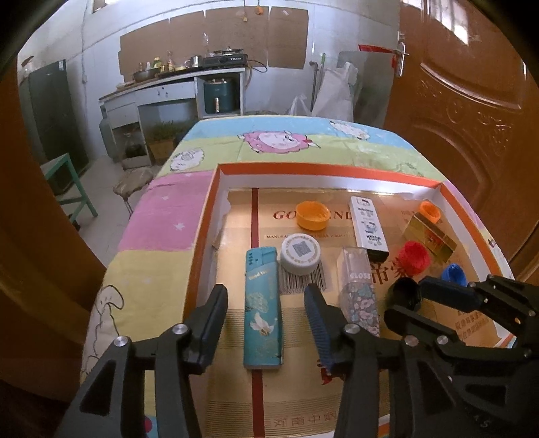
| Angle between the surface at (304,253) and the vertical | 83 deg |
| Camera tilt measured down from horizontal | 43 deg |
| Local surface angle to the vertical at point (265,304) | 84 deg |
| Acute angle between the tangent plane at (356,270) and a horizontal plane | 3 deg |
